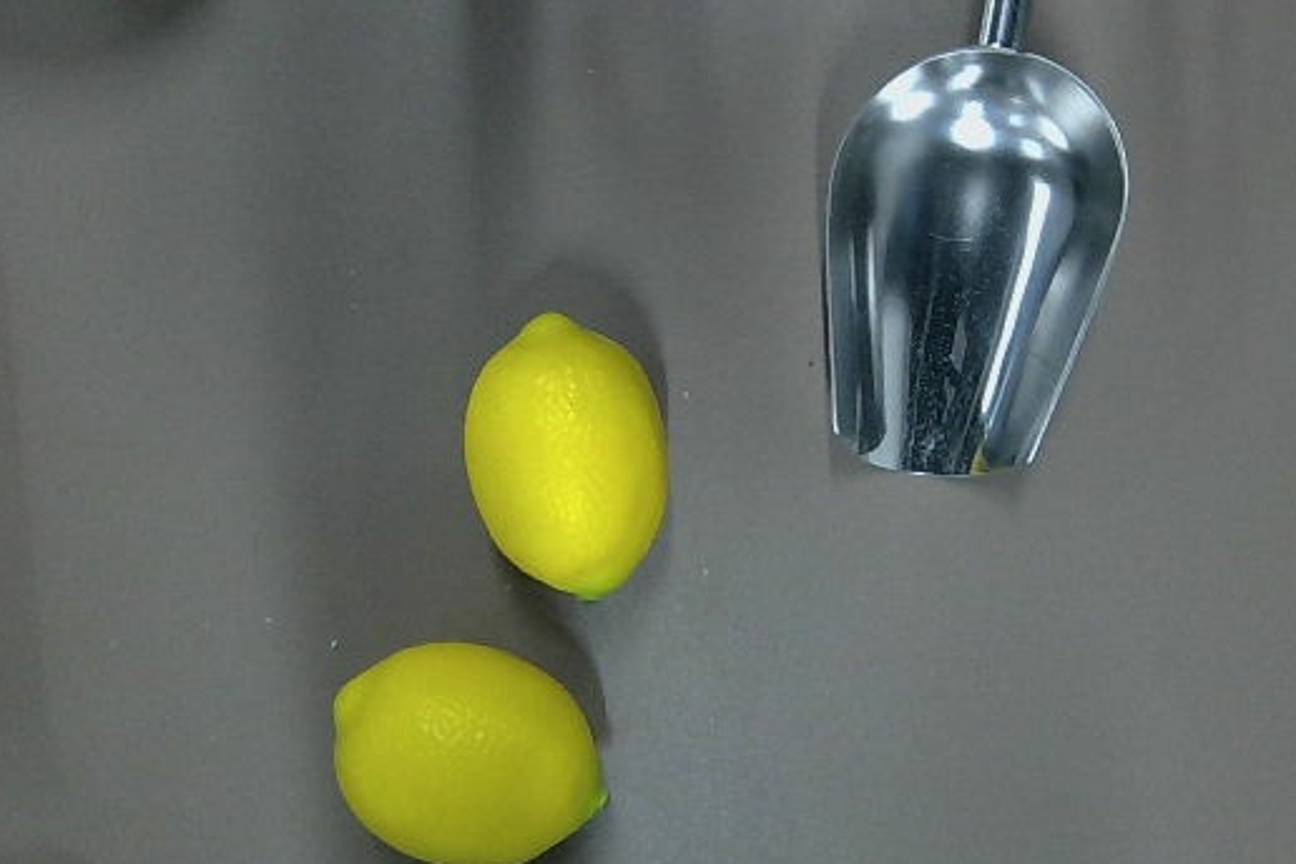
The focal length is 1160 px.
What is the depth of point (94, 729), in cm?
41.2
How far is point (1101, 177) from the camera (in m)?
0.38
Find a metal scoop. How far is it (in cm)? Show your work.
Pixel: (975, 184)
Edge pixels: (893, 81), (1122, 154)
Apparent size = √((1122 − 893)² + (154 − 81)²) = 240 px
Physical size ≈ 7.8 cm
Depth = focal length × physical size ÷ apparent size = 1160 × 7.8 ÷ 240 = 37.7 cm
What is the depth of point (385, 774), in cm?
35.9
